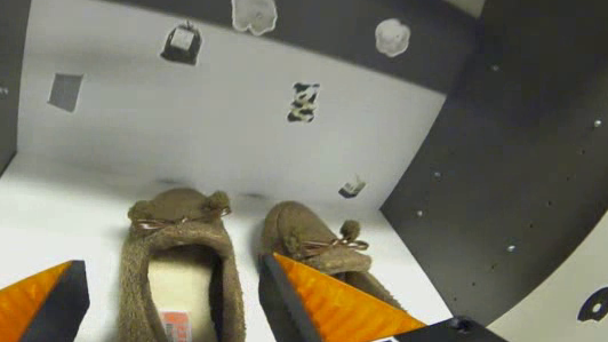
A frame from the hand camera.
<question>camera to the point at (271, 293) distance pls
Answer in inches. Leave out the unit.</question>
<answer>5.6</answer>
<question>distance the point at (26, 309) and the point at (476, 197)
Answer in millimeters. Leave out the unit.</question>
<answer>473</answer>
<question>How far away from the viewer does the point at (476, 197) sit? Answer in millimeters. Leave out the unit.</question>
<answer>443</answer>
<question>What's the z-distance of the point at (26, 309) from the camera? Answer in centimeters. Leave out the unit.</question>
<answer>8.4</answer>
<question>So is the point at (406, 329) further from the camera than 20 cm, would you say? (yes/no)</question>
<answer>no</answer>
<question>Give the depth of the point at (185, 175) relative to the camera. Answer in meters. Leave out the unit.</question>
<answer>0.408</answer>
